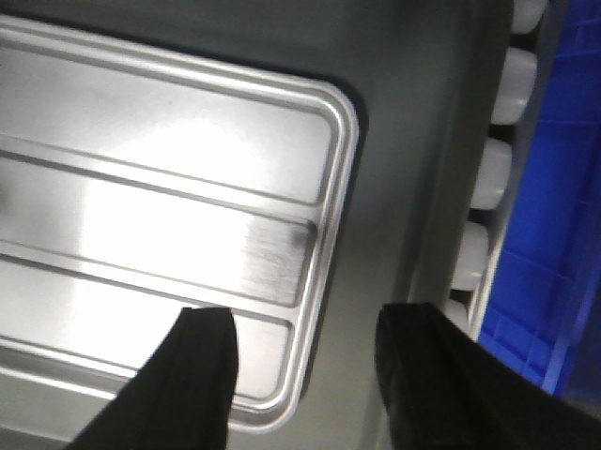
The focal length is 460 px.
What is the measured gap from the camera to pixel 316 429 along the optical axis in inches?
7.98

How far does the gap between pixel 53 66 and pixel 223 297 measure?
0.113 meters

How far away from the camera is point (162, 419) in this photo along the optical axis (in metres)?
0.070

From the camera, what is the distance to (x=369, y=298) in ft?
0.642

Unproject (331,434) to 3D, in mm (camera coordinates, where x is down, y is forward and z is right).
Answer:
(99, 204, 14)

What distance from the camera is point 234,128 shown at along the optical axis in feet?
0.601

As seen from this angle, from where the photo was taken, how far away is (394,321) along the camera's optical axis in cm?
9.8

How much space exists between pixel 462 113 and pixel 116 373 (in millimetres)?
179

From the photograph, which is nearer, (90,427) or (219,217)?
(90,427)

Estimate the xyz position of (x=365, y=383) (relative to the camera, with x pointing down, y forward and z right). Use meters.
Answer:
(0.076, 0.202, 0.029)

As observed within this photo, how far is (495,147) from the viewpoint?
0.631 ft

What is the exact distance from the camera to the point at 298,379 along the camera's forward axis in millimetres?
194

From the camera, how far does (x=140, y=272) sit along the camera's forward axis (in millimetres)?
192

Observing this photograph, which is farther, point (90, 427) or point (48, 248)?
point (48, 248)

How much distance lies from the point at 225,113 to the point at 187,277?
0.225ft

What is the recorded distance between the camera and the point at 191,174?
7.35 inches

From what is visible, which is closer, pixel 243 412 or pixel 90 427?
pixel 90 427

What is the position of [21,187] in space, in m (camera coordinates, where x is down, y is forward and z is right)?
(-0.009, 0.191, -0.113)

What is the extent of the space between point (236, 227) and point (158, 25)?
0.084m

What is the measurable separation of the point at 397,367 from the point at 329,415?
13.1 centimetres

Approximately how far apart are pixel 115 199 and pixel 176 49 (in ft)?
0.212
